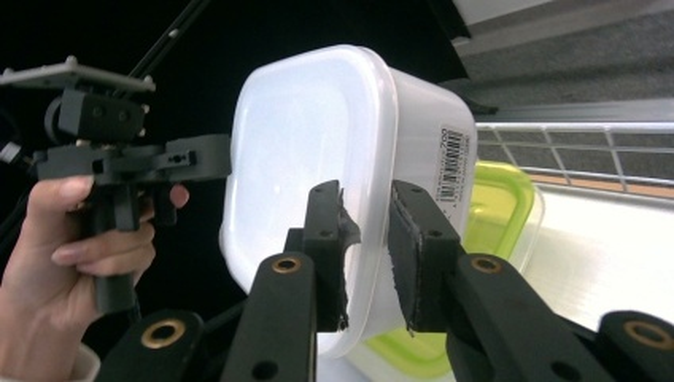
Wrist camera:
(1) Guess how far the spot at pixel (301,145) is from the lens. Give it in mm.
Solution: The spot at pixel (301,145) sits about 151 mm away.
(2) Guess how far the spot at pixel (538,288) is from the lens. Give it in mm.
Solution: The spot at pixel (538,288) sits about 179 mm away.
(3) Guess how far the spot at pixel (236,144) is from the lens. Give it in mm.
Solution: The spot at pixel (236,144) sits about 204 mm away.
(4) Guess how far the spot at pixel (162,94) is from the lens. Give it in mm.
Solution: The spot at pixel (162,94) sits about 1004 mm away.
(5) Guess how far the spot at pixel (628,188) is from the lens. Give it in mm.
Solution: The spot at pixel (628,188) sits about 177 mm away.
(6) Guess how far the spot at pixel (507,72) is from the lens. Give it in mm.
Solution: The spot at pixel (507,72) sits about 1523 mm away.
